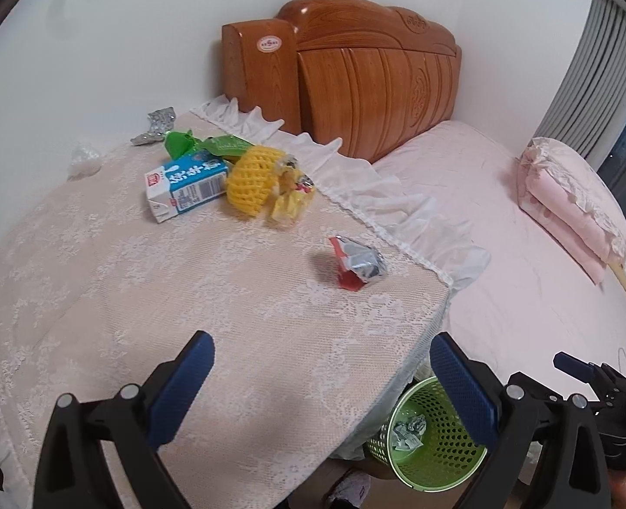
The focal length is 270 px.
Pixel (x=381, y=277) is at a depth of 25.9 cm.
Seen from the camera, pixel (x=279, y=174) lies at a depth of 27.1 cm.
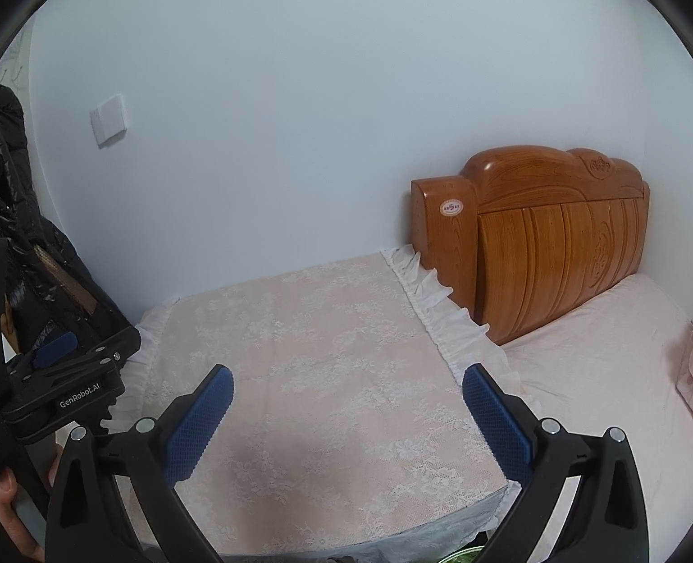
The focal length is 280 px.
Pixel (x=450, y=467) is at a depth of 27.3 cm.
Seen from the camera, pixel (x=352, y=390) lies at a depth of 39.7 cm.
